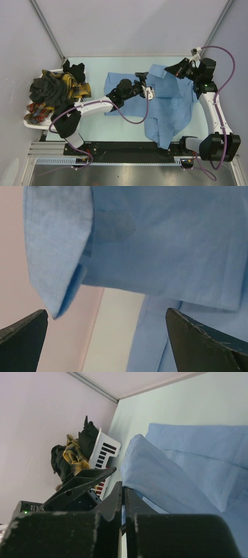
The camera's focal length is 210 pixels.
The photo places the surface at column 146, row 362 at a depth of 378 mm.
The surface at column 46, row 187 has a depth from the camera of 124 mm.
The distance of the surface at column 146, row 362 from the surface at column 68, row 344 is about 271 mm.
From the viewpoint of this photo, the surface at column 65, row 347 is 551 mm away.
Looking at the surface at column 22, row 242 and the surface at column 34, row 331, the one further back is the surface at column 22, row 242.
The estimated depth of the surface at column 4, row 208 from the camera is 478 mm.
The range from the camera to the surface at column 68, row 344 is 558 mm.
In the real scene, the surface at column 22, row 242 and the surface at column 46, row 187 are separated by 435 mm, point to point.
